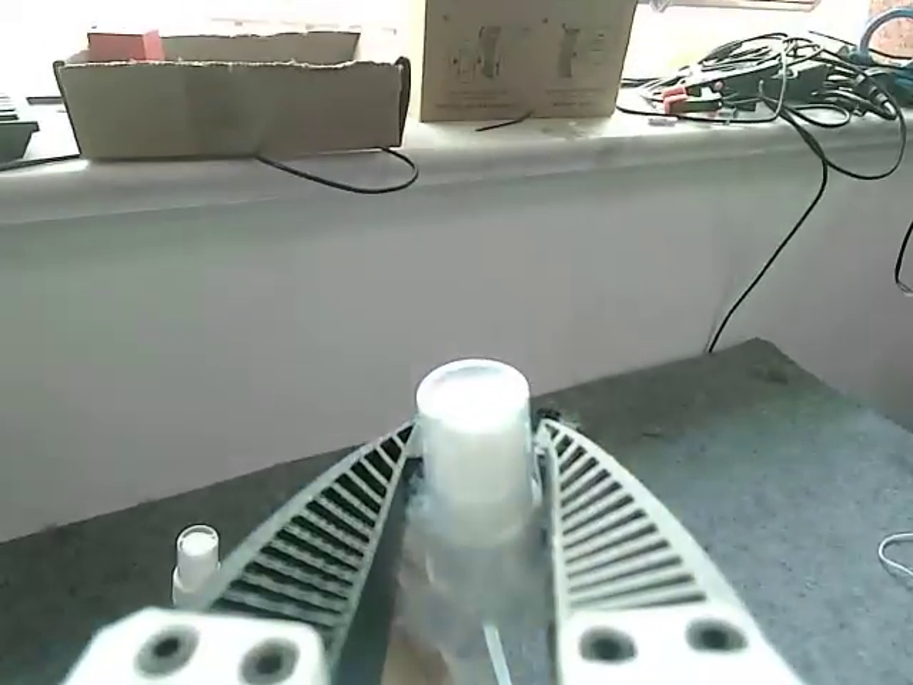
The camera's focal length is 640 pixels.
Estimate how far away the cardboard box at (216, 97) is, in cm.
34.6
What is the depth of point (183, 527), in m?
0.49
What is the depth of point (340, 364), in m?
0.53
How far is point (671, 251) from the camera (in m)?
0.66
